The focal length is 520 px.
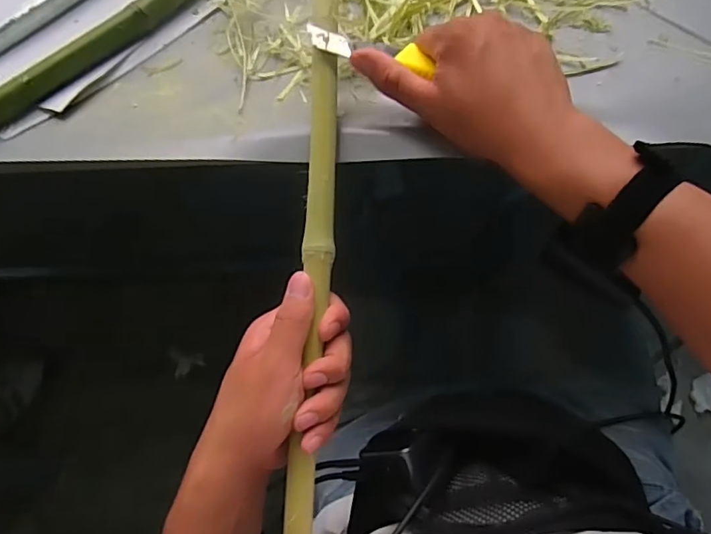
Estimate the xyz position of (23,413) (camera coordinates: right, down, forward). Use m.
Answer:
(-0.668, 0.306, 1.151)

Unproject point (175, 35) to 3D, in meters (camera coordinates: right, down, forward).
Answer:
(-0.144, -0.191, 0.462)

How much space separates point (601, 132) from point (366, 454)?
0.300m

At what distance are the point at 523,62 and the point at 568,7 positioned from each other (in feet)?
0.492

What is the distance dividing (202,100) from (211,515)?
0.298 meters

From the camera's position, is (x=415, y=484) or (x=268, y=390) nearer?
(x=268, y=390)

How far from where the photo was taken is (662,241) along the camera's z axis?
25.5 centimetres

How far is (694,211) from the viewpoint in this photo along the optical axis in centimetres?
25.5

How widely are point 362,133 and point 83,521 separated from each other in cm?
109.5

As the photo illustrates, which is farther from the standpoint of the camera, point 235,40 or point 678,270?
point 235,40

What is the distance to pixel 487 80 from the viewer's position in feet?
1.024

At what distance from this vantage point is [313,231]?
1.176 feet

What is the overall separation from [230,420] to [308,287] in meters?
0.094

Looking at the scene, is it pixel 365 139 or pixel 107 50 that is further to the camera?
pixel 107 50

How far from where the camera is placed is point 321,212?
359 mm

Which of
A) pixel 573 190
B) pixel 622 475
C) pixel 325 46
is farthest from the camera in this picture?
pixel 622 475

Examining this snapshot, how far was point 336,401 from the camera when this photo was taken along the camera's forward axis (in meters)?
0.339

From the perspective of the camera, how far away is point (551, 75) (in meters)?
0.313

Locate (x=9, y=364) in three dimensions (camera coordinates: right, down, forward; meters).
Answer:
(-0.695, 0.204, 1.157)

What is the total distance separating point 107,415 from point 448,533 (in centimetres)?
104.8

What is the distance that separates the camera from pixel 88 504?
44.25 inches

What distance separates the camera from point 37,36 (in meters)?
0.484

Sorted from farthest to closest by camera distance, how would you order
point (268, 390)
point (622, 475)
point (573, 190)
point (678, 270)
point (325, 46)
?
point (622, 475), point (325, 46), point (268, 390), point (573, 190), point (678, 270)
